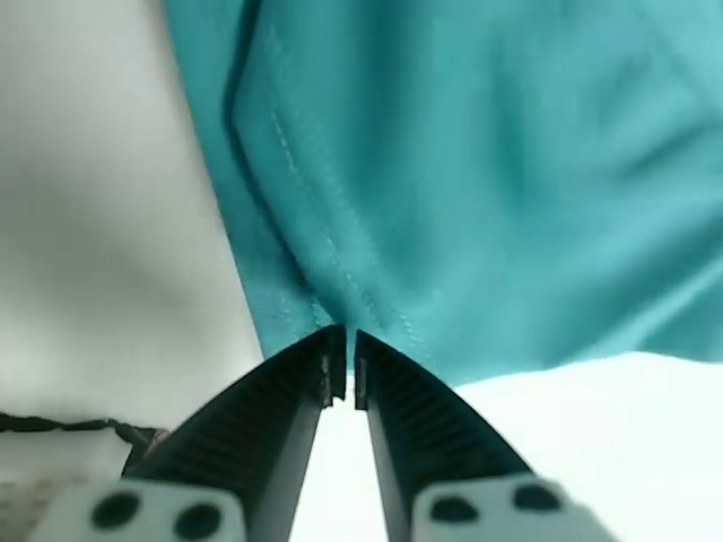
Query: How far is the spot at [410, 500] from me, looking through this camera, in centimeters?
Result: Roughly 7.9 cm.
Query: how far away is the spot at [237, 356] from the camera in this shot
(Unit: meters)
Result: Roughly 0.139 m.
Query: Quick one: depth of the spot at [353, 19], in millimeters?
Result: Roughly 103 mm.
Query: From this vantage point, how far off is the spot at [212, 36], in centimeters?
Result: Roughly 10.4 cm.
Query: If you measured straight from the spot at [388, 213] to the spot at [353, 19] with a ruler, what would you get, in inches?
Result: Roughly 1.7 in.
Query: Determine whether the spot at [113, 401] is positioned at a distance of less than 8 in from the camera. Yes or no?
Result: Yes.
